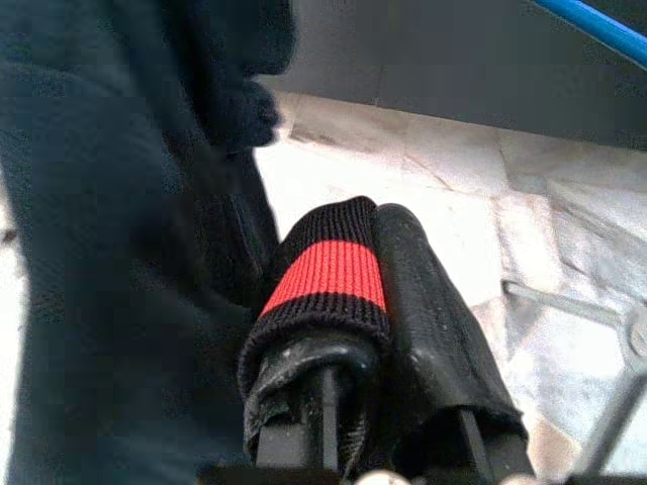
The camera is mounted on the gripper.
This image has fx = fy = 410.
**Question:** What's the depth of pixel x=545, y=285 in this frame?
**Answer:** Looks like 0.856m.

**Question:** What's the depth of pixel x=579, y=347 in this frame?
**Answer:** Looks like 0.790m.

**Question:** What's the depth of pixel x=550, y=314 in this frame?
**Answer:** Looks like 0.825m.

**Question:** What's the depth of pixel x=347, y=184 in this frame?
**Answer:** Looks like 0.983m.

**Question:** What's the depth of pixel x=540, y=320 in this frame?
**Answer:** Looks like 0.816m.

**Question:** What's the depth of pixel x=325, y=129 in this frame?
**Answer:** Looks like 1.094m.

